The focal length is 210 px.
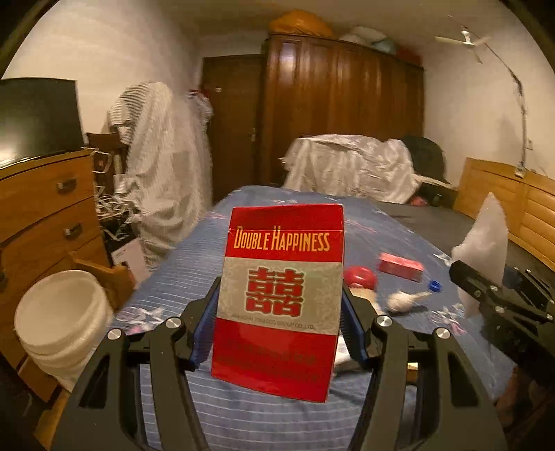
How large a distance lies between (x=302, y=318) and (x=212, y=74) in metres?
3.10

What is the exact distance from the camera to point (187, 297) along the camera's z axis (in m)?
0.35

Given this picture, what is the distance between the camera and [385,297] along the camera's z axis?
41.7cm

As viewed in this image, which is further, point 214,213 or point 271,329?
point 214,213

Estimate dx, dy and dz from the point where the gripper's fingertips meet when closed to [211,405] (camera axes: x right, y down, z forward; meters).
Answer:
(-0.077, 0.164, 0.041)

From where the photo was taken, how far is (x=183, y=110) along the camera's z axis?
4.871 feet

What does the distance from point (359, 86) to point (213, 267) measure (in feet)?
7.74

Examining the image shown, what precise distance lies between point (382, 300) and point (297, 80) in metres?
2.22

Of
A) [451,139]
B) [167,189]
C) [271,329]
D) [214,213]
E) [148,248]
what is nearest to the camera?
[271,329]

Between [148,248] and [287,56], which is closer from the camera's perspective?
[148,248]

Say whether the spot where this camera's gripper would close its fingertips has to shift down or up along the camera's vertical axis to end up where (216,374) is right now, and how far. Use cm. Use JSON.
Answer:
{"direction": "down", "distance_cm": 3.6}

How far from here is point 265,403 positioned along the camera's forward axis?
0.629ft

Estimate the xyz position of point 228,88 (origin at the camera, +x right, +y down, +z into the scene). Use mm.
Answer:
(-667, -1829, 2251)

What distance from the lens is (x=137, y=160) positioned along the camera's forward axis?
1076mm

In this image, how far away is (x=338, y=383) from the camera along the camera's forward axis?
219mm

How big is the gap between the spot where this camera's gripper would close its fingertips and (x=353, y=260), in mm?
499

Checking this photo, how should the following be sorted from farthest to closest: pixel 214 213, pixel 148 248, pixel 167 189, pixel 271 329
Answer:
pixel 167 189 → pixel 148 248 → pixel 214 213 → pixel 271 329

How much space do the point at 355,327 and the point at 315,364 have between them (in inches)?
0.91

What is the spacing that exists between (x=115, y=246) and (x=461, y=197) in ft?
8.07

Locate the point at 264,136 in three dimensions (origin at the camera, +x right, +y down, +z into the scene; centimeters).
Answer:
(-15.6, -95.7, 202.6)

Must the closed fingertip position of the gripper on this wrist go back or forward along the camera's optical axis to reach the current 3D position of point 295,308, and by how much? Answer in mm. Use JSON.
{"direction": "back", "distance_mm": 46}

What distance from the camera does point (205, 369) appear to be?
0.713 ft

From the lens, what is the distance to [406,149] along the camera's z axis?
5.360 feet

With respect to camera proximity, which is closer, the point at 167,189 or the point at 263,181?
the point at 167,189

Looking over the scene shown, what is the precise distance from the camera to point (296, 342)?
8.0 centimetres

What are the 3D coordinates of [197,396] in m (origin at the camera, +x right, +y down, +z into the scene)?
(-0.096, 0.192, 0.177)

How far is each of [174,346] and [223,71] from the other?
10.042ft
